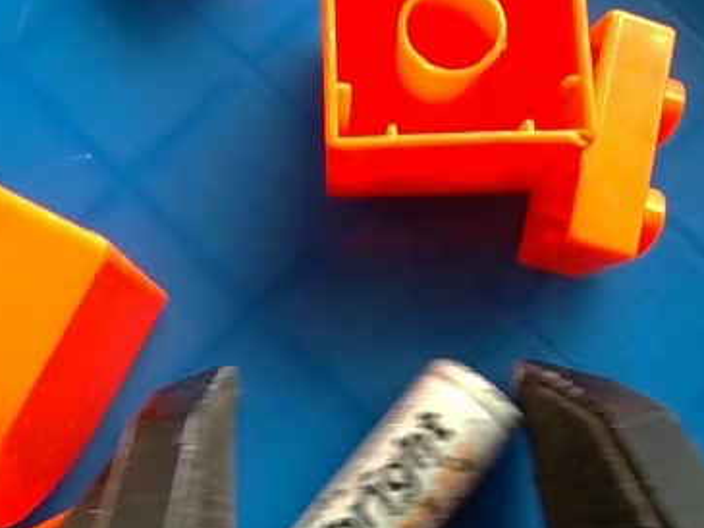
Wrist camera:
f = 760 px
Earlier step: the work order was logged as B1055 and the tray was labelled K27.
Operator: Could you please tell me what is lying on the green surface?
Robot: The surface is actually blue, and it has red-orange plastic pieces and a whitish cylinder with dark lettering on it.
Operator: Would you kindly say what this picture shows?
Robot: It shows a close-up of a gripper's dark fingers on either side of a pale, lettered cylinder, with red-orange plastic pieces nearby on a blue surface.
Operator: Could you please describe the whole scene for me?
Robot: Red-orange plastic pieces, which look like toy bricks, rest on a blue surface with faint diagonal lines. A whitish cylindrical object with dark lettering lies at the bottom, between two dark gripper fingers. One of the plastic pieces at the top is open, showing a round tube inside.
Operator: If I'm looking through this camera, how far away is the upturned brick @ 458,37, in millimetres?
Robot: 107
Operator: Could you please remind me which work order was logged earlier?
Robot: The work order logged earlier was B1055.
